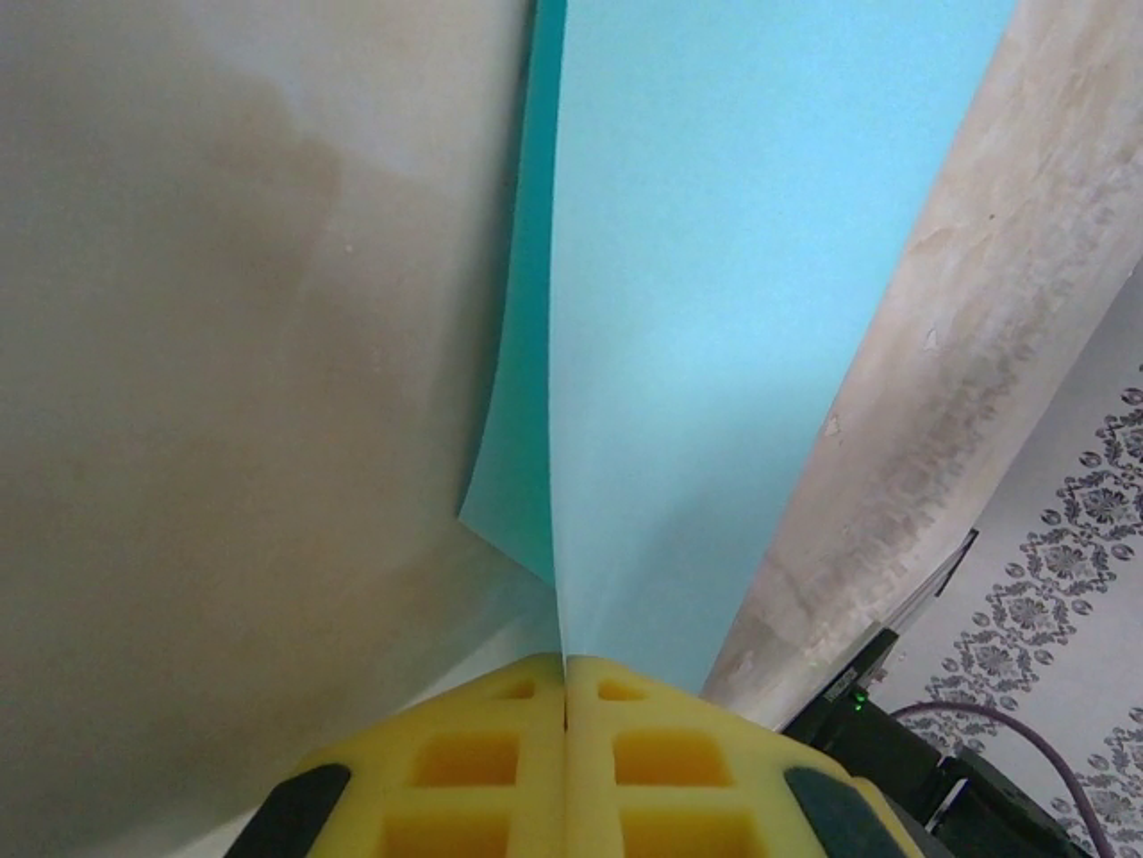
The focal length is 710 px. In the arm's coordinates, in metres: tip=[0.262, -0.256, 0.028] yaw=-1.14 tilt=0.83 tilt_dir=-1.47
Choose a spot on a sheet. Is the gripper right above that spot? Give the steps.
Sheet: at (750, 322)
Spot straight below the gripper: (496, 629)
Offset right in the image ≈ 0.051 m
Offset up in the image ≈ 0.030 m
Image right, in the arm's axes = (cos(yaw), sin(yaw)) = (cos(-1.14), sin(-1.14)) = (0.418, -0.909)
Image up, in the arm's axes = (-sin(yaw), cos(yaw)) = (0.909, 0.418)
Move = offset right · image right + offset up · image up = 0.051 · (0.418, -0.909) + 0.030 · (0.909, 0.418) = (0.049, -0.034) m
Goal = tip + move = (0.262, -0.256) + (0.049, -0.034) = (0.311, -0.290) m
Distance to move = √(0.049² + (-0.034)²) = 0.060 m
Lined up (within 0.02 m)? 0.060 ≥ 0.02, so no
